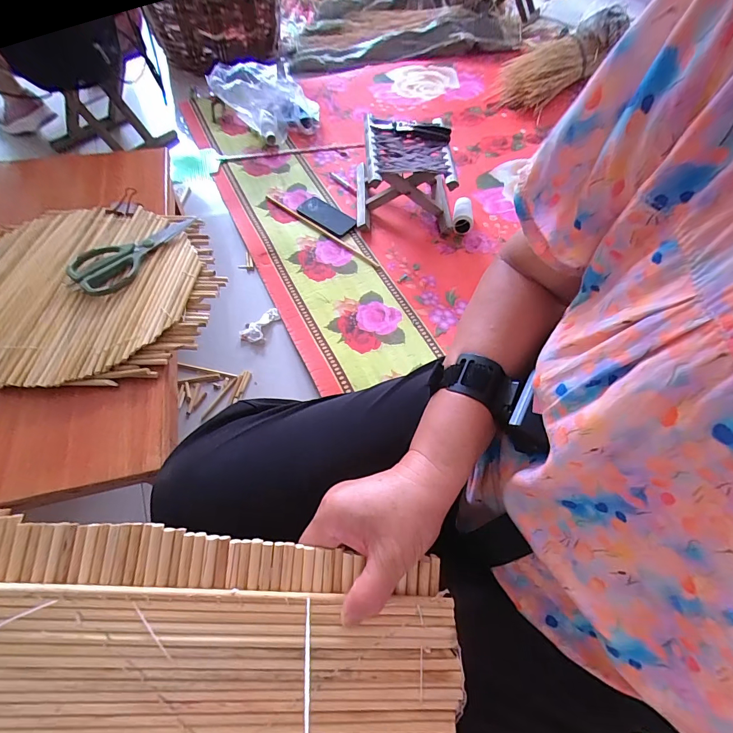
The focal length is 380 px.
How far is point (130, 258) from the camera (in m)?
0.59
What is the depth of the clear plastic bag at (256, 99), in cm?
110.0
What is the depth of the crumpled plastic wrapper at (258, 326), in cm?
84.4
